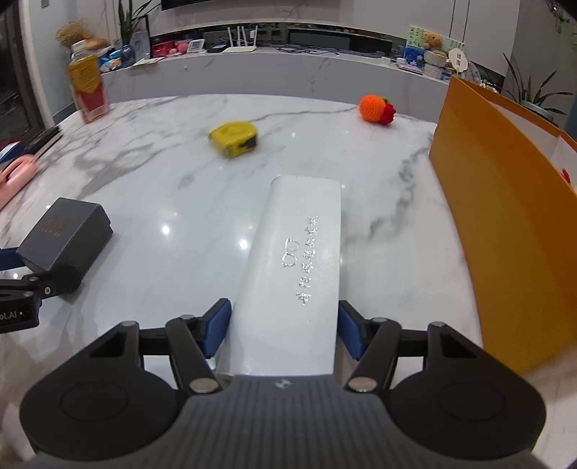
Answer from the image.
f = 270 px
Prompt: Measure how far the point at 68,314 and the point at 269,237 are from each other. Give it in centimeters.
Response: The distance is about 16.8 cm.

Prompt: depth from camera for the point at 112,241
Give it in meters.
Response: I'd say 0.202 m.

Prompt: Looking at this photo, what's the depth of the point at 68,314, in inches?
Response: That's 6.0 in.

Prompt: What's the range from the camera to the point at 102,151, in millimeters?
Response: It's about 314 mm away.

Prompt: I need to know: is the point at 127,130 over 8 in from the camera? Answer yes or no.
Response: Yes

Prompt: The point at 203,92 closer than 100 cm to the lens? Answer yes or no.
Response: No

